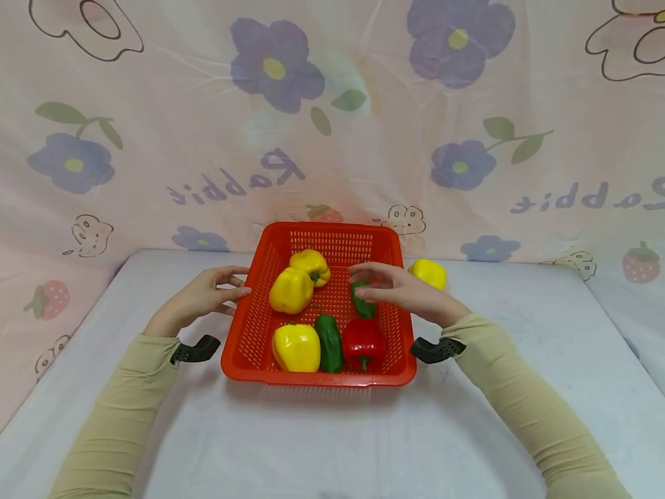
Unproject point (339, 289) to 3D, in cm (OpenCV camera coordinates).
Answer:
(1.4, 8.9, 64.7)

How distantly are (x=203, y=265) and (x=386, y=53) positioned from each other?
618mm

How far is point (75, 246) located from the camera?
0.572 m

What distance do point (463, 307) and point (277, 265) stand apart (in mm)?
374

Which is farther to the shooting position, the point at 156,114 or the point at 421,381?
the point at 421,381

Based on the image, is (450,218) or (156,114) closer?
(156,114)

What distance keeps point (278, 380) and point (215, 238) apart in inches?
15.38

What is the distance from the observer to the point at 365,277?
1.707 feet

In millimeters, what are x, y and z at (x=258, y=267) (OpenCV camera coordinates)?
(-130, 35, 574)

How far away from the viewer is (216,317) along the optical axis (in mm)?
623

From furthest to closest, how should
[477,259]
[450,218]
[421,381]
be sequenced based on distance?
1. [477,259]
2. [450,218]
3. [421,381]

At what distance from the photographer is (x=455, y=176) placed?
0.522m

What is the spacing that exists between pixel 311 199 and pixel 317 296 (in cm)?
21.2

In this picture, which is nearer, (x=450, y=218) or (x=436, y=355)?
(x=436, y=355)

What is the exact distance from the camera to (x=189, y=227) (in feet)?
2.197

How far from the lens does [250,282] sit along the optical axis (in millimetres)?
545

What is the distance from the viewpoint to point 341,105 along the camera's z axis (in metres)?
0.437

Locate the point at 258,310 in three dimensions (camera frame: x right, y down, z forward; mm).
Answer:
(-124, 115, 553)

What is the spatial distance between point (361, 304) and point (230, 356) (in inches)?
9.52

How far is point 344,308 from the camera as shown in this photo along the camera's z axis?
62.4cm

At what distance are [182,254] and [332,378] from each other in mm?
522

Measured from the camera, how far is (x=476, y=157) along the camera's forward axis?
0.486 m

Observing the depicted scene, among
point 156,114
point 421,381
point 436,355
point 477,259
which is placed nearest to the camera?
point 436,355
